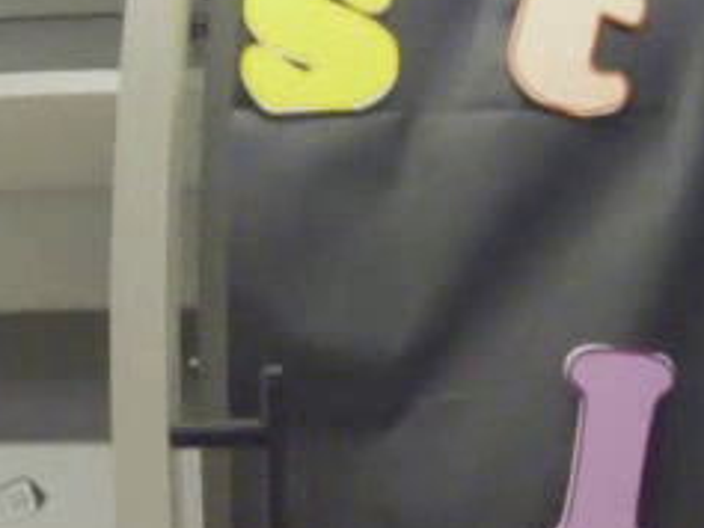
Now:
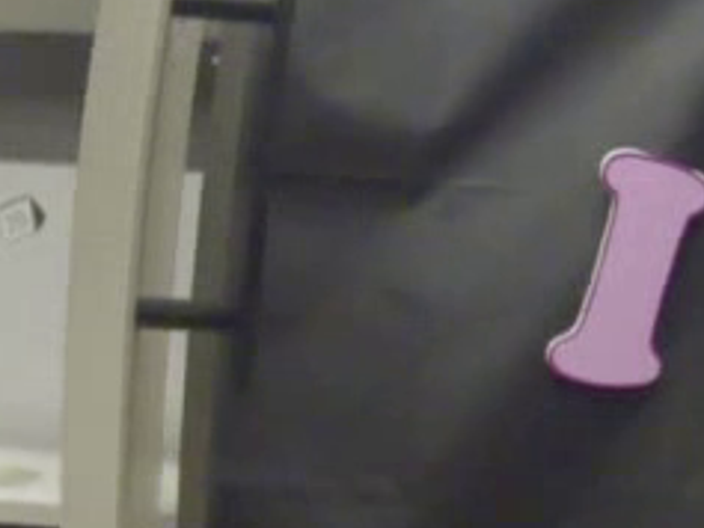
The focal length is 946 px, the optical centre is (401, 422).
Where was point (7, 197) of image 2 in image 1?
[5, 478]
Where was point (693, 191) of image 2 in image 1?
[656, 373]
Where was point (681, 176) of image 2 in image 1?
[643, 361]
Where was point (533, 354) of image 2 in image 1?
out of view
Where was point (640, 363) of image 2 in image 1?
out of view
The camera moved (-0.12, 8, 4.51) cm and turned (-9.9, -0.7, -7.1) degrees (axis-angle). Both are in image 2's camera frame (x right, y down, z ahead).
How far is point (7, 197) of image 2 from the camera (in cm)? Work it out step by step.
Match in image 1: (5, 478)
Lens distortion: too large to triangulate
Estimated depth ~ 63.2 cm
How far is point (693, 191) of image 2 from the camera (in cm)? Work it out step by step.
Match in image 1: (656, 373)
Lens distortion: too large to triangulate
Estimated depth ~ 98.4 cm
